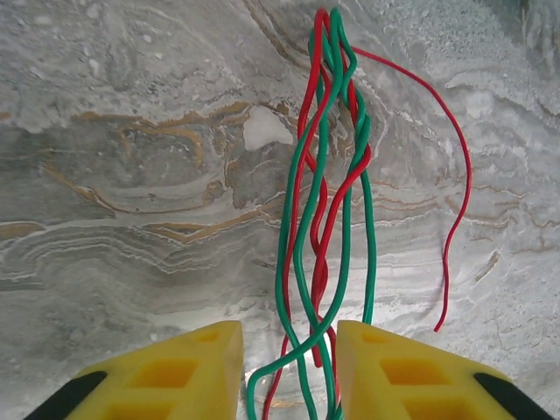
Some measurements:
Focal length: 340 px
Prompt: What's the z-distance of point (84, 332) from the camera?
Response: 11 cm

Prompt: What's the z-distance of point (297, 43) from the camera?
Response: 15 cm

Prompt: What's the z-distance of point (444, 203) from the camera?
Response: 18 cm

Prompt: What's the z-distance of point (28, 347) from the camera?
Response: 11 cm

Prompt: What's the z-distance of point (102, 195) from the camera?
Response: 12 cm

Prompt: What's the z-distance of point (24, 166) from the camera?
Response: 11 cm

